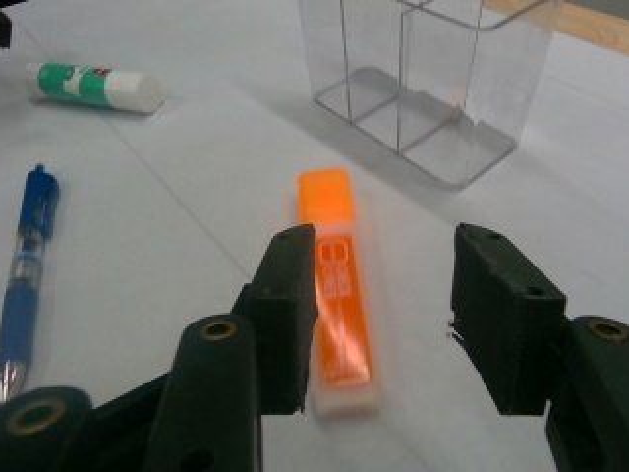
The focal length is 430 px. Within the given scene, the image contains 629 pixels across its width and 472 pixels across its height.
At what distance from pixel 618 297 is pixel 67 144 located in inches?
12.72

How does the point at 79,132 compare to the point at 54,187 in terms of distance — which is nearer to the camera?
the point at 54,187

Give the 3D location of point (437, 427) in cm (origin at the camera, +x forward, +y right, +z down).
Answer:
(14.9, 4.4, 6.9)

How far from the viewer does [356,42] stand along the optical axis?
21.7 centimetres

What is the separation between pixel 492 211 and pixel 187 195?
16.4cm

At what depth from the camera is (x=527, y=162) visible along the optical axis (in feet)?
0.750

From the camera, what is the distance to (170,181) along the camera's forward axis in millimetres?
253

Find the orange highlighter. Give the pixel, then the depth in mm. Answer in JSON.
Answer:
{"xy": [341, 295], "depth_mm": 170}

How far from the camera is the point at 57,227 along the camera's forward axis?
0.240m

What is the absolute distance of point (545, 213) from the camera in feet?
0.669

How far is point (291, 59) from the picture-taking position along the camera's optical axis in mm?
328

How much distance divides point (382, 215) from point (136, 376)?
0.132m

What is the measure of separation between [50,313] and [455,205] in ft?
0.654

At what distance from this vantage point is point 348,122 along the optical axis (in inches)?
10.55

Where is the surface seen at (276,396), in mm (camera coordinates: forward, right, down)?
(79, -7, 29)

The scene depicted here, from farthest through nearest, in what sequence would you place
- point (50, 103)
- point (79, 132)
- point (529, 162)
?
point (50, 103) → point (79, 132) → point (529, 162)

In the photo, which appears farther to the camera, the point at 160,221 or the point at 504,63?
the point at 160,221

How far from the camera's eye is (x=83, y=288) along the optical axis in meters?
0.211
